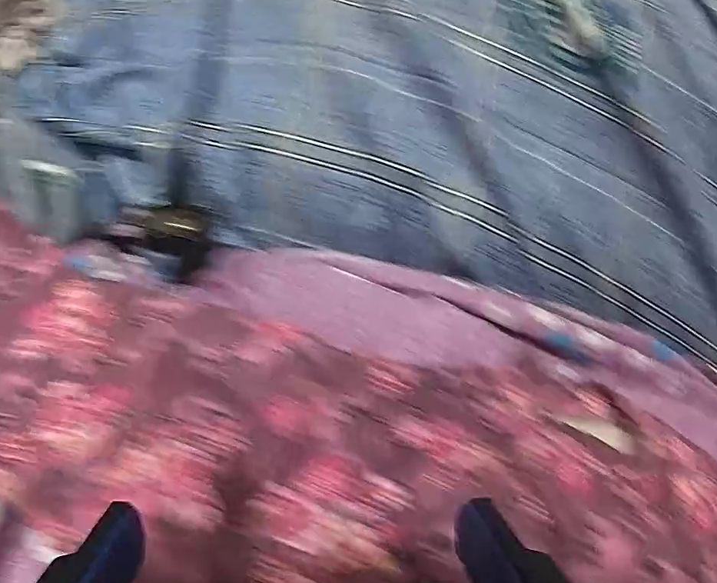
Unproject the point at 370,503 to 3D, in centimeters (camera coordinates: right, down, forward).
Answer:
(0.6, 7.7, 16.4)

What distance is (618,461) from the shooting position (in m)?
0.228

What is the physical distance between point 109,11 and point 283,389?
389 mm

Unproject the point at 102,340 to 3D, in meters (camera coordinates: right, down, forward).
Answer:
(-0.129, 0.021, 0.217)

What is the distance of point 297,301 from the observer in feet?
1.013

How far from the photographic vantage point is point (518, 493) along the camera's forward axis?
18.4 centimetres

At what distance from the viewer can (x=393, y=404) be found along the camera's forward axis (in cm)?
21.5

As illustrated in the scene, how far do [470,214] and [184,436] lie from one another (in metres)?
0.272

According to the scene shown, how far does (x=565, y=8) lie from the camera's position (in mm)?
332

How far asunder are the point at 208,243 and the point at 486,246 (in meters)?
0.216

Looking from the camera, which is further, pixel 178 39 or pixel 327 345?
pixel 178 39

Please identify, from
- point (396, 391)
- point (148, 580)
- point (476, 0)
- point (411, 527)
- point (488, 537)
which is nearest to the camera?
point (488, 537)

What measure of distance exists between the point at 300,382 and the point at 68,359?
116 mm

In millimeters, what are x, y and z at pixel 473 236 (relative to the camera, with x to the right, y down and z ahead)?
(90, -45, 367)

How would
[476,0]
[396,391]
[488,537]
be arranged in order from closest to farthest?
[488,537]
[396,391]
[476,0]

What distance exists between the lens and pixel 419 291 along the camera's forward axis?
0.340 m

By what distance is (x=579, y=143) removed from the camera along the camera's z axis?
0.356 m

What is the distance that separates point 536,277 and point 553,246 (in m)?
0.030

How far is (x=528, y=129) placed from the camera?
0.356 m

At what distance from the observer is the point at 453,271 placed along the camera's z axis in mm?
372

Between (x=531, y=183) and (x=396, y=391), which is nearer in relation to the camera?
(x=396, y=391)

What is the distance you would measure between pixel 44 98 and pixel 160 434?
351mm

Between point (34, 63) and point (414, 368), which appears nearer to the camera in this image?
point (414, 368)
